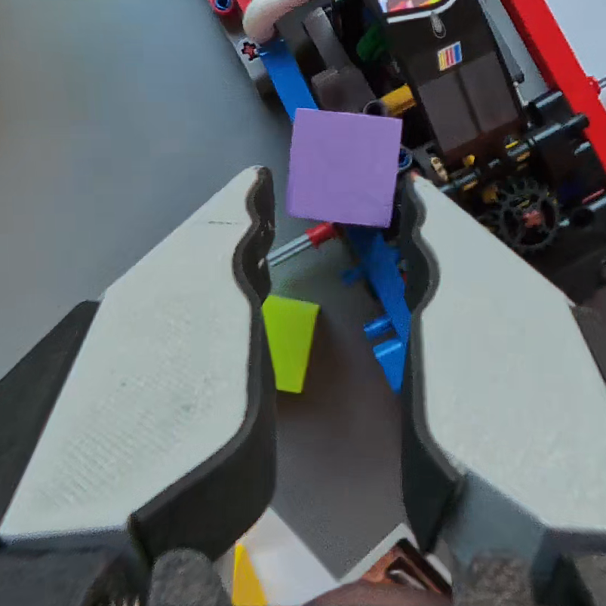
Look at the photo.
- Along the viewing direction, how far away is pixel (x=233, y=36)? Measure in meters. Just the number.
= 0.195
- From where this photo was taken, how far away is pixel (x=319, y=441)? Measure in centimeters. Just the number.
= 21.8
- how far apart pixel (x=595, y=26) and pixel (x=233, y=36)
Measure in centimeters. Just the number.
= 12.4
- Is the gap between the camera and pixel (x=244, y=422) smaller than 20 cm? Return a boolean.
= True
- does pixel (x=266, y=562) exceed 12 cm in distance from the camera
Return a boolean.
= True
